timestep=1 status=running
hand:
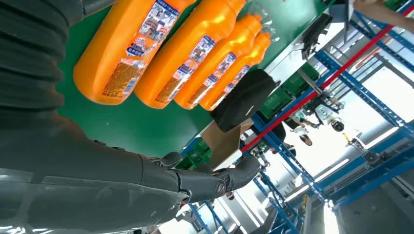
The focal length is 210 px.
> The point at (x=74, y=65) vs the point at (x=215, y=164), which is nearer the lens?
The point at (x=74, y=65)
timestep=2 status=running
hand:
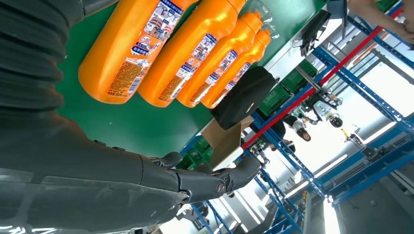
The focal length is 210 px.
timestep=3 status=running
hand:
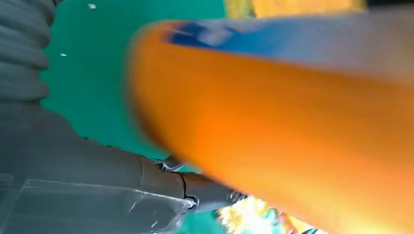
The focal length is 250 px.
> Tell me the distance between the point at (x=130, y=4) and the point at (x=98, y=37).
40 millimeters
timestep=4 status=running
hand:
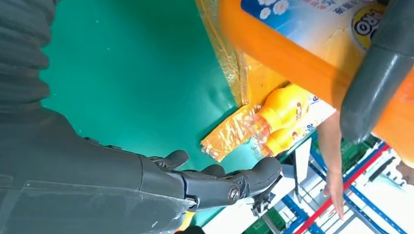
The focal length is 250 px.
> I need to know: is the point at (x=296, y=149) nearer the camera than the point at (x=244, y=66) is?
No
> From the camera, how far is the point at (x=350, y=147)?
2479 millimeters
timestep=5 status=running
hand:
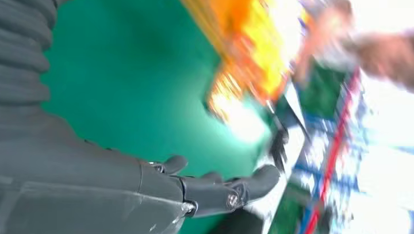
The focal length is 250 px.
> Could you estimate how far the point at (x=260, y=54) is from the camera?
554 millimeters
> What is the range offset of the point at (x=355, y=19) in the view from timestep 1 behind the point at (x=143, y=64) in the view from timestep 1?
2042 millimeters
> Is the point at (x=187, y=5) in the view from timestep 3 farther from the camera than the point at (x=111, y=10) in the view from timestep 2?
No
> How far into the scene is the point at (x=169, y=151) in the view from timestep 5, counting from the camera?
469 millimeters
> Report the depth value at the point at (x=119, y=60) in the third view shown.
232 millimeters
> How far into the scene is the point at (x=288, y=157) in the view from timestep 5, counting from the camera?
970 millimeters
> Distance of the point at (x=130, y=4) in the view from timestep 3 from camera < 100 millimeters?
No
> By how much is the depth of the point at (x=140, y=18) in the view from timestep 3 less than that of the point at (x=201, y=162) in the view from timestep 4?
342 millimeters
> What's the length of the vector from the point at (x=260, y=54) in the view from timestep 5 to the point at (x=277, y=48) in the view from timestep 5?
77 millimeters
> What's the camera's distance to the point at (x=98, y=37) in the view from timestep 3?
214 millimeters
